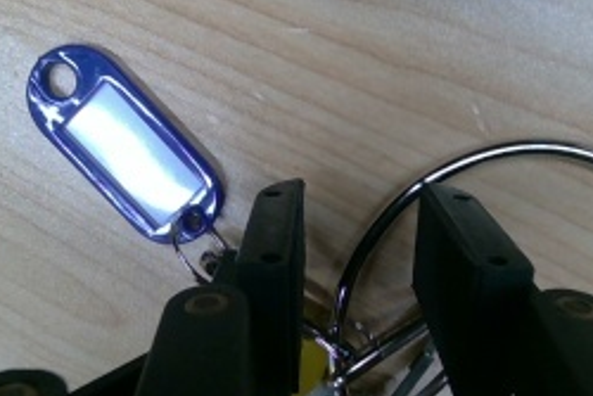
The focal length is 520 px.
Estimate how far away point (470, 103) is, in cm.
10.5
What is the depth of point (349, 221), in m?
0.112
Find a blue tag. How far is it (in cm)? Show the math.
Location: (126, 145)
Endpoints: (42, 57), (207, 232)
Size in pixels = sqrt((207 - 42)^2 + (232 - 57)^2) = 241 px
Real size ≈ 4.8 cm
Distance = focal length * real size / size in pixels = 520 * 4.8 / 241 = 10.4 cm
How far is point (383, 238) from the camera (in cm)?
11.3
